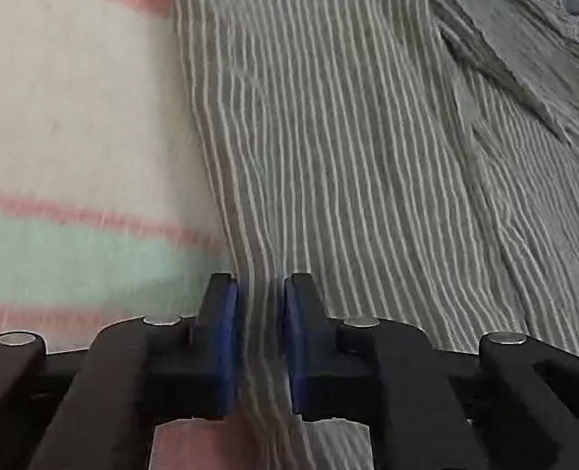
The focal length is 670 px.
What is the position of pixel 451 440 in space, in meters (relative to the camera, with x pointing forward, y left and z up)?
(0.074, -0.019, -0.024)

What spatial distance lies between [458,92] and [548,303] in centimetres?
9.5

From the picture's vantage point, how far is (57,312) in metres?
0.14

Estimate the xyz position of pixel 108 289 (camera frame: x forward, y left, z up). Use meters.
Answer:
(0.152, 0.042, -0.013)

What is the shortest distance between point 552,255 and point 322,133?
11.9cm

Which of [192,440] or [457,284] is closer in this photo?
[192,440]

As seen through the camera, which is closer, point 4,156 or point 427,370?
point 427,370

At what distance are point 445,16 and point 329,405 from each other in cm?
23.0

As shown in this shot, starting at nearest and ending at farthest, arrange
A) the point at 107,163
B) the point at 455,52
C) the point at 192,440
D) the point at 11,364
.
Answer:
the point at 11,364
the point at 192,440
the point at 107,163
the point at 455,52

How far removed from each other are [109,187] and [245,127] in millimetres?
47

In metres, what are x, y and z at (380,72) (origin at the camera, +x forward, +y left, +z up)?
(0.237, -0.033, 0.058)

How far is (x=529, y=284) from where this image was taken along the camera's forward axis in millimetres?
223

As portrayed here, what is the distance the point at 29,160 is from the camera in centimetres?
15.4

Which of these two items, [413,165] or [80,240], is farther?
[413,165]

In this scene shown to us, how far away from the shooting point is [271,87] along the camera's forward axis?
20.7 centimetres

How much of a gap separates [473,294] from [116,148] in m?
0.12

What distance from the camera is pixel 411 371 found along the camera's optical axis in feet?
0.30

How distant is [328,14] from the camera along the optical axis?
0.779 feet

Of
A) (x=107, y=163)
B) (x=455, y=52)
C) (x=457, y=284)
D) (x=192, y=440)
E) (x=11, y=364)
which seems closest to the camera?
(x=11, y=364)

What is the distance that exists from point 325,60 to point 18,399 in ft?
0.57

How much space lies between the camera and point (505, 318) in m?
0.21

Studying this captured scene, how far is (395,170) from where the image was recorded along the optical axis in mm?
217

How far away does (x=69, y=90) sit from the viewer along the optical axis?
0.17m
